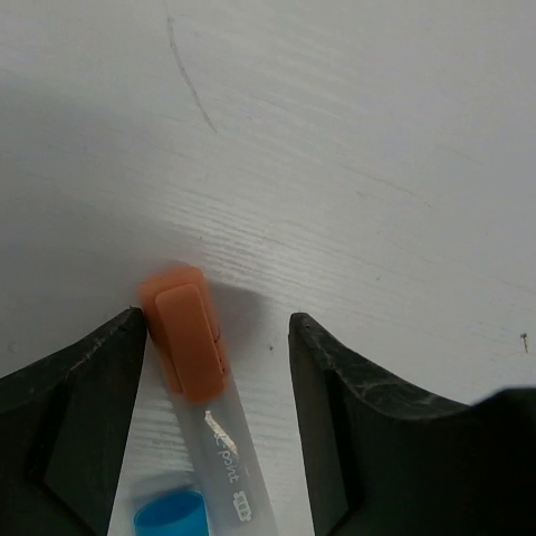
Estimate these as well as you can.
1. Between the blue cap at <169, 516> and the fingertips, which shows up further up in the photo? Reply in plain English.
In the photo, the fingertips appear further up.
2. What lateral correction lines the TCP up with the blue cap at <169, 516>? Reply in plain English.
Laterally, the blue cap at <169, 516> lies away from the gripper tips by 1.6 cm left.
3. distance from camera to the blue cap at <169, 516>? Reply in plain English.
The depth of the blue cap at <169, 516> is 15.6 cm.
